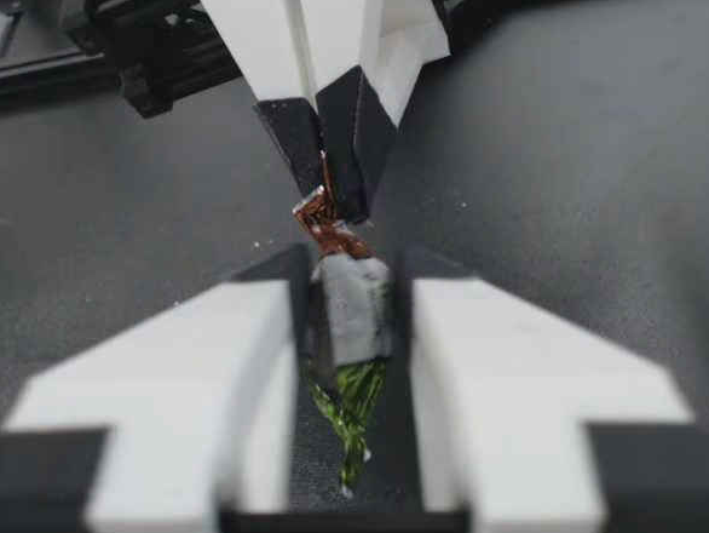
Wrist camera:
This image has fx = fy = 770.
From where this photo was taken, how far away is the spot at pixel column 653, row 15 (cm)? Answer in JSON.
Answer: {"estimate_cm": 52.5}
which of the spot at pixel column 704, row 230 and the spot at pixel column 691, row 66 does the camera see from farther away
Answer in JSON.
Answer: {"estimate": "spot at pixel column 691, row 66"}
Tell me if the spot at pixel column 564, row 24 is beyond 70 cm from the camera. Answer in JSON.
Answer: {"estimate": false}
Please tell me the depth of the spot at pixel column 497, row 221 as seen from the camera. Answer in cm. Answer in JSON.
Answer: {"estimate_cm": 42.8}
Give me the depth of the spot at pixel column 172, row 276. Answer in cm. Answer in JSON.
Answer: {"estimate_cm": 44.1}
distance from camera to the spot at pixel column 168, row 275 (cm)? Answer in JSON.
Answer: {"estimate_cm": 44.2}
